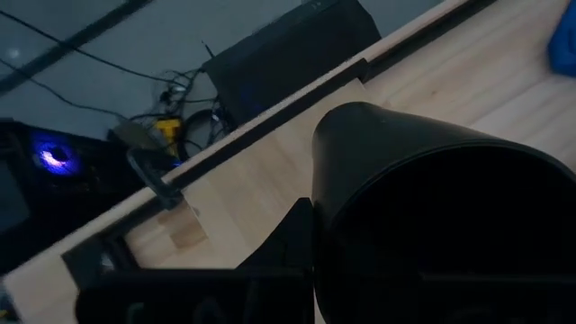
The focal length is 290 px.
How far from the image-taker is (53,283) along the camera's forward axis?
41.4cm

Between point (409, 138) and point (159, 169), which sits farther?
point (159, 169)

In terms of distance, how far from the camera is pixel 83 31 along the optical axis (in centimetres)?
130.0

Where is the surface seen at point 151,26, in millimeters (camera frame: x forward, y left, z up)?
(1289, 618, 617)

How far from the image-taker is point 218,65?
2.593ft

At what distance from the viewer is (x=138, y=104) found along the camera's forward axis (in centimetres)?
126.4

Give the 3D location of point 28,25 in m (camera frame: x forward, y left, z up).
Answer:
(1.302, 1.179, 0.627)

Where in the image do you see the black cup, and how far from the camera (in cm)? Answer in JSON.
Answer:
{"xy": [451, 224], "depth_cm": 13.4}

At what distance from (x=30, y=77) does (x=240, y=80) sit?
1.160m

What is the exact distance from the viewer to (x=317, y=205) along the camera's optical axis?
0.098 meters

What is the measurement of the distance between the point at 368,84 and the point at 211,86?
38.19 inches

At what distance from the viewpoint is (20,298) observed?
0.416 metres

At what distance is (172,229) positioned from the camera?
0.416m

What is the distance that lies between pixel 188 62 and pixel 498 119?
1.197 m

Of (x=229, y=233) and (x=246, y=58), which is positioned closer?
(x=229, y=233)

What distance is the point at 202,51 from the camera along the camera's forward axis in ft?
4.170

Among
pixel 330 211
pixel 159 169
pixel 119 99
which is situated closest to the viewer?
pixel 330 211

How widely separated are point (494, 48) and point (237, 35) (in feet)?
3.541
